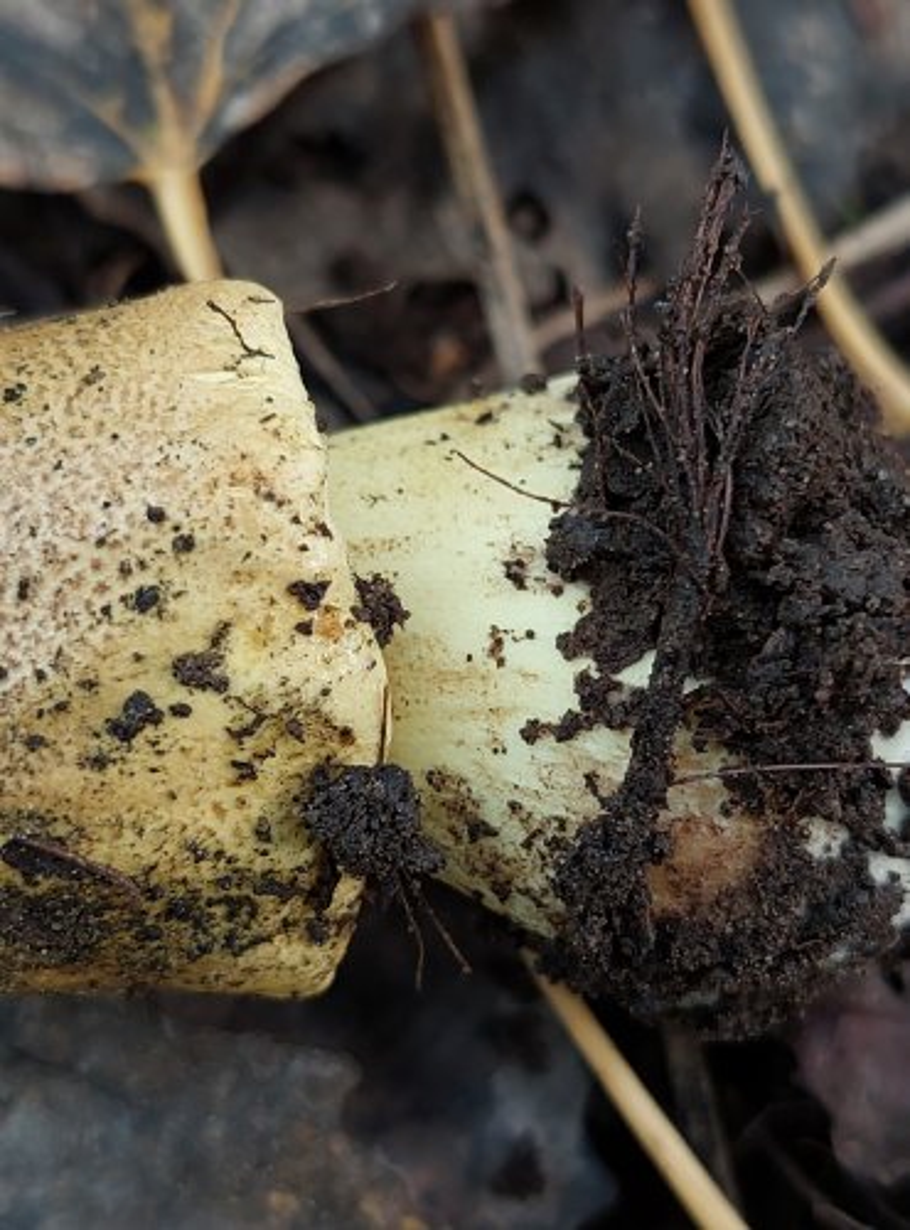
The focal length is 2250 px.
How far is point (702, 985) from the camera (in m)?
0.165
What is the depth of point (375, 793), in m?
0.151
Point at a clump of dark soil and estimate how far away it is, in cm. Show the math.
Location: (370, 825)
Edge pixels: (318, 771), (429, 874)
Apparent span = sqrt((429 - 318)^2 + (874 - 771)^2) = 151 px
Actual span ≈ 1.0 cm
Depth = focal length * actual span / apparent span = 2250 * 1.0 / 151 = 14.9 cm
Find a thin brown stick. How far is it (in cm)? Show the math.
Location: (475, 195)
Edge pixels: (436, 13), (520, 377)
Apparent span = sqrt((520 - 436)^2 + (377 - 13)^2) = 374 px
Actual span ≈ 3.4 cm
Depth = focal length * actual span / apparent span = 2250 * 3.4 / 374 = 20.5 cm
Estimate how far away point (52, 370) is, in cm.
15.3
